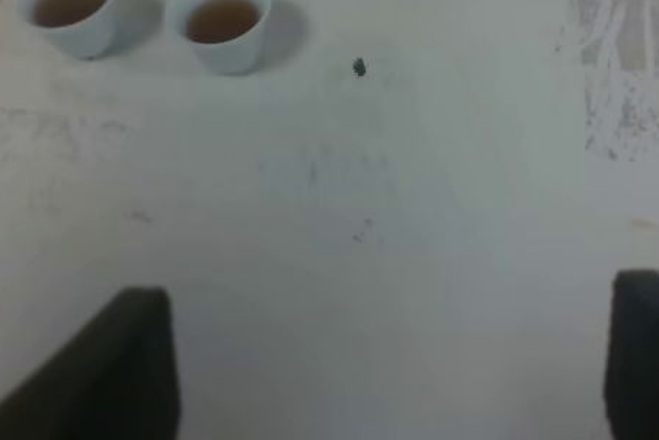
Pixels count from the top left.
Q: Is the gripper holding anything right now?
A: No, the gripper's jaws are open with nothing between them.
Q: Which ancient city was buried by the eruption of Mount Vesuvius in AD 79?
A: The Roman city of Pompeii was buried by that eruption.
Q: Ignoring left-right and up-down, how far ahead of the fingers along the tool axis is the teacups at (223,25)?
A: 14.4 in
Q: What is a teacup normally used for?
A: It is used for drinking tea or other hot drinks.
Q: Compute the lateral displacement of the teacups at (223,25) from the center of the fingertips.
A: 2.5 in left
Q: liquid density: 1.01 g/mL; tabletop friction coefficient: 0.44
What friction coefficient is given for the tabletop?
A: 0.44
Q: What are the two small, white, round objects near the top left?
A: They are small cups with a brown liquid in them.
